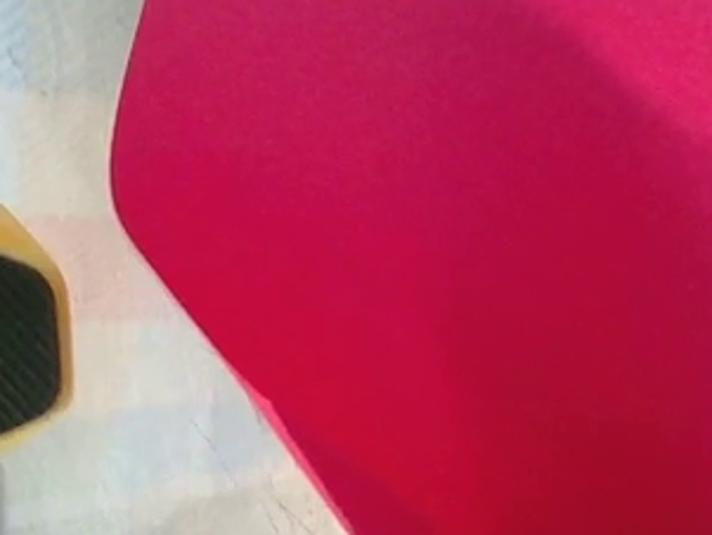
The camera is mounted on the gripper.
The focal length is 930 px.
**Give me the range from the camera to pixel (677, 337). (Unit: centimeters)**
It's roughly 7.8 cm from the lens.

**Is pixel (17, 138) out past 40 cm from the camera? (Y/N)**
N

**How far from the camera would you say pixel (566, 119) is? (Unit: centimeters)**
Its depth is about 8.8 cm.

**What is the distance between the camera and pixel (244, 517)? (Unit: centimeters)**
I'd say 16.4 cm.

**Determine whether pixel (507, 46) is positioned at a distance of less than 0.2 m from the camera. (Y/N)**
Y

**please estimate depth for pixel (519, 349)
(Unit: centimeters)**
Approximately 9.3 cm.

